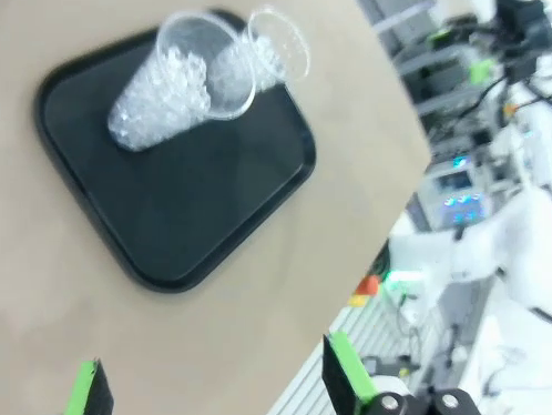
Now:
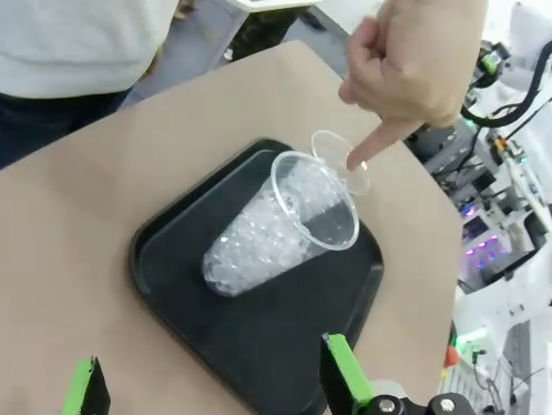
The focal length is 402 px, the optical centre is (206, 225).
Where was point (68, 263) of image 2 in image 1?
out of view
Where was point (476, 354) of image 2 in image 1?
[405, 296]
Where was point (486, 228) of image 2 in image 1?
[470, 183]
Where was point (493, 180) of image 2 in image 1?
[491, 140]
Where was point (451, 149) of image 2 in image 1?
[459, 94]
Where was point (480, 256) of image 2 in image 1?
[458, 211]
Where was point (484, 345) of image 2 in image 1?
[416, 291]
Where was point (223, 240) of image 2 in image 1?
[124, 93]
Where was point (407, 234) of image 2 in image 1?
[357, 149]
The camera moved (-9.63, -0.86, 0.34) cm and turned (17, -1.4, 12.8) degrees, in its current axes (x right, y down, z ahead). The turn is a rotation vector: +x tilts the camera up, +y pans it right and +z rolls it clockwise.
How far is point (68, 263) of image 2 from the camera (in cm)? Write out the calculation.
In image 1: out of view, so can't triangulate
Estimated depth: about 34.5 cm
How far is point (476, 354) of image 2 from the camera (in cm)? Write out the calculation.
In image 1: (405, 296)
Lens distortion: too large to triangulate
Estimated depth: about 72.7 cm
